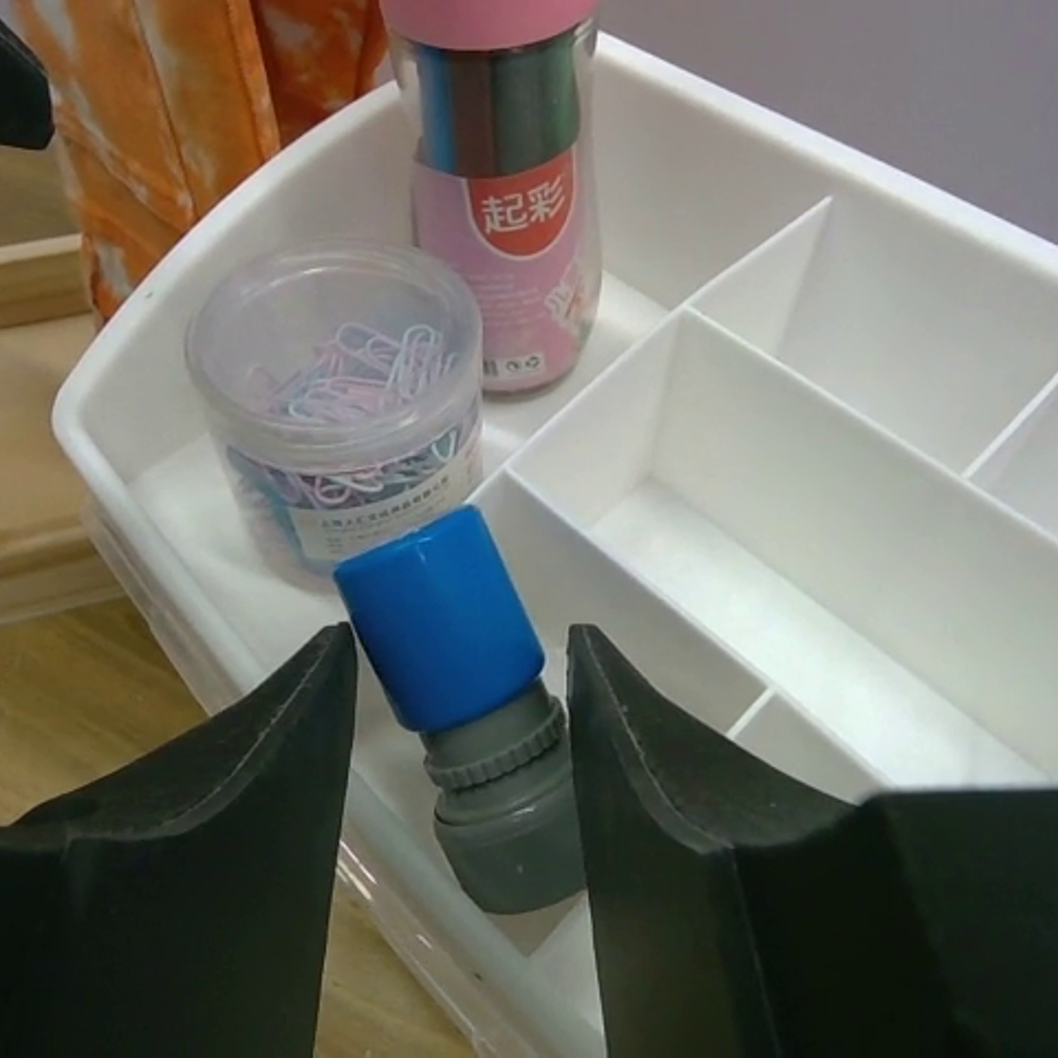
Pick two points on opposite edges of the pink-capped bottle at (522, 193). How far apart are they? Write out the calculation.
Physical span: about 4.0 cm
Endpoints: (413, 197), (594, 192)
Apparent span = sqrt((594 - 413)^2 + (197 - 192)^2) = 181 px
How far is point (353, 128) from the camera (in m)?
0.206
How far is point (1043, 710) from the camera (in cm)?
16.3
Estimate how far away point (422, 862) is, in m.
0.145
